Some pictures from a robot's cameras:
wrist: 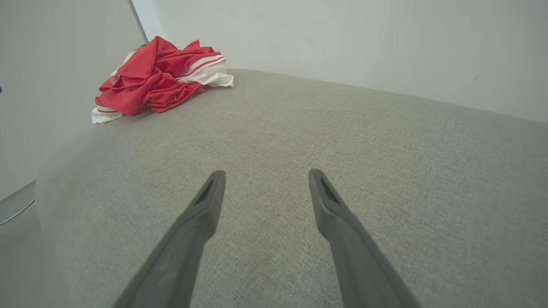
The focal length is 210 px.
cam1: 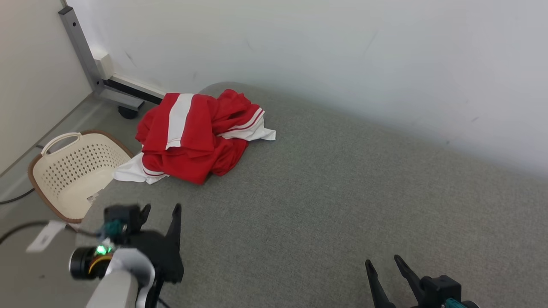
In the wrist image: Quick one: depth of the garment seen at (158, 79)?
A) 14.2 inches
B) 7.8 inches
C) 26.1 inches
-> A) 14.2 inches
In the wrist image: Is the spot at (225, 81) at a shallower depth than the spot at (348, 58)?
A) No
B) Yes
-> B) Yes
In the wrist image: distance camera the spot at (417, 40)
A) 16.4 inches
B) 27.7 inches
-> A) 16.4 inches
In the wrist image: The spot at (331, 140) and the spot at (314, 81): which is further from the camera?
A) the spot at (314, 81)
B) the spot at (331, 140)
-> A) the spot at (314, 81)
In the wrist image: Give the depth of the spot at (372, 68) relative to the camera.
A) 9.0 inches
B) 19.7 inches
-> B) 19.7 inches
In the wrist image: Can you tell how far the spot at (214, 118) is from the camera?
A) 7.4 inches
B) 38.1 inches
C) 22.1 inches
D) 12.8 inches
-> D) 12.8 inches
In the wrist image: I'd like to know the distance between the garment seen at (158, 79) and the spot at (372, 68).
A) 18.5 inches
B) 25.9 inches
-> A) 18.5 inches
